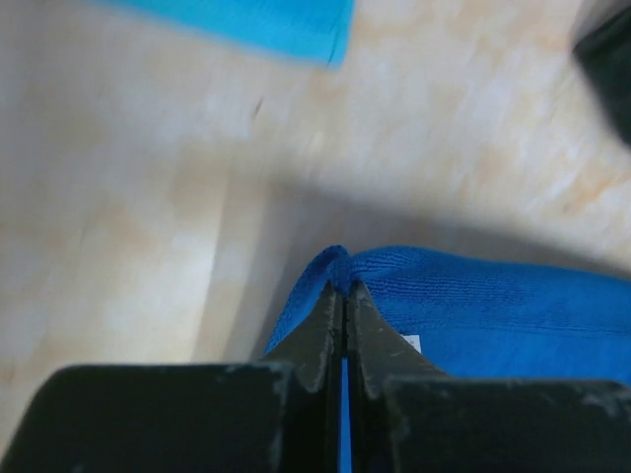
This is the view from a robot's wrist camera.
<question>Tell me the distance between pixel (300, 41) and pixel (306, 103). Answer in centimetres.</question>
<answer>2.3</answer>
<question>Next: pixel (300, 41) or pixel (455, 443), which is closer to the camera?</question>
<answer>pixel (455, 443)</answer>
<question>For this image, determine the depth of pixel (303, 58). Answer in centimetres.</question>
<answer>16.4</answer>
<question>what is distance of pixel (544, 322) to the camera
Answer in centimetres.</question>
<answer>24.5</answer>
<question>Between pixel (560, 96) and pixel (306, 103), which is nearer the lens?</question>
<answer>pixel (306, 103)</answer>
